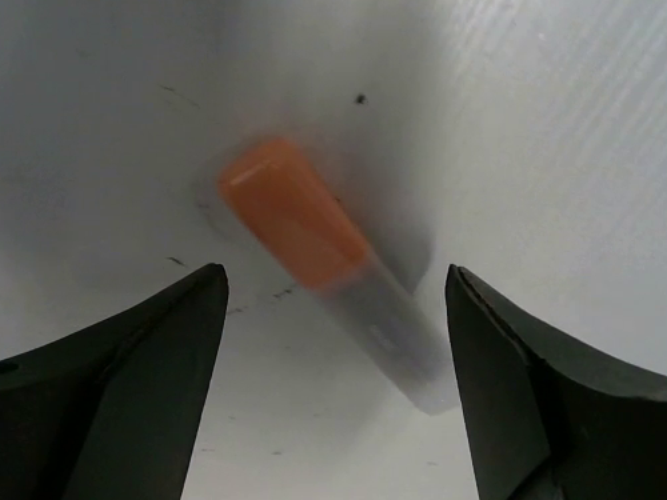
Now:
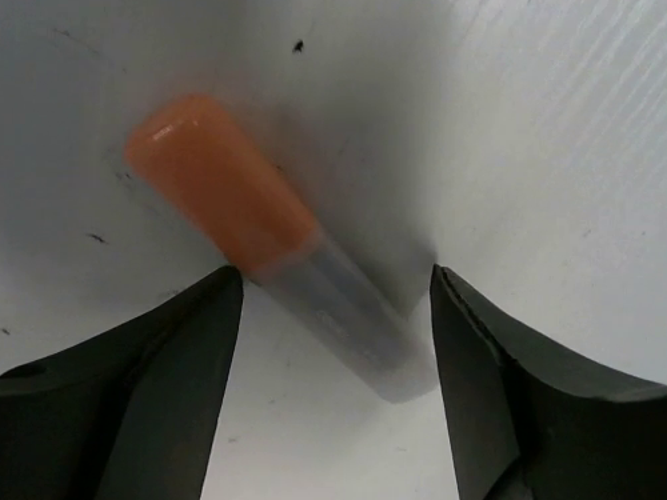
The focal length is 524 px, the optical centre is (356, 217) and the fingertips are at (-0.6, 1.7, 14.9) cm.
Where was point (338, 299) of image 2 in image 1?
[386, 314]
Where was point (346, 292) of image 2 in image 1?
[392, 308]
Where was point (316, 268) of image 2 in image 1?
[367, 286]
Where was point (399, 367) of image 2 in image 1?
[438, 379]
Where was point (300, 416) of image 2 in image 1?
[341, 428]
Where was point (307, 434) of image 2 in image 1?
[346, 445]
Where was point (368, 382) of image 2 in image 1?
[408, 393]
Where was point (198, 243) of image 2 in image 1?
[262, 264]
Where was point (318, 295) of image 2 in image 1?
[368, 310]
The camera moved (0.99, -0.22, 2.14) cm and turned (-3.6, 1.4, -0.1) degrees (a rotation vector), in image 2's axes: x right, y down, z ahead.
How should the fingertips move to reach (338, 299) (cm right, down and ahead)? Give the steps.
Same point in image 1: (386, 314)
Lens distortion: small
Without the rotation = (386, 314) rotated by (3.6, -1.4, 0.1) degrees = (373, 280)
Shift in x = 373 − 338 = 35 px
Pixels from centre = 373 − 356 = 17 px
Depth = (focal length × move right − pixels from centre × move ahead) / shift = (524 × 0.99 − 17 × 2.14) / 35 = (518.76 − 36.38) / 35 = 482.38 / 35 = 13.8 cm
Right of the camera = (x − centre x) × depth / focal length = (338 − 356) × 13.8 / 524 = -0.5 cm
Down from the camera = (y − centre y) × depth / focal length = (299 − 217) × 13.8 / 524 = 2.2 cm
Offset = (right, down, depth) − fingertips = (-0.5, 2.2, 13.8) − (-0.6, 1.7, 14.9) = (0.1, 0.5, -1.1) cm
Between the fingers? yes
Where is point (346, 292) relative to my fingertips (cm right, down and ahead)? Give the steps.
Same point in image 1: (392, 308)
Lens distortion: small
Without the rotation = (392, 308) rotated by (3.6, -1.4, 0.1) degrees = (379, 274)
Shift in x = 379 − 346 = 33 px
Pixels from centre = 379 − 356 = 23 px
Depth = (focal length × move right − pixels from centre × move ahead) / shift = (524 × 0.99 − 23 × 2.14) / 33 = (518.76 − 49.22) / 33 = 469.54 / 33 = 14.2 cm
Right of the camera = (x − centre x) × depth / focal length = (346 − 356) × 14.2 / 524 = -0.3 cm
Down from the camera = (y − centre y) × depth / focal length = (292 − 217) × 14.2 / 524 = 2.0 cm
Offset = (right, down, depth) − fingertips = (-0.3, 2.0, 14.2) − (-0.6, 1.7, 14.9) = (0.3, 0.3, -0.7) cm
Between the fingers? yes
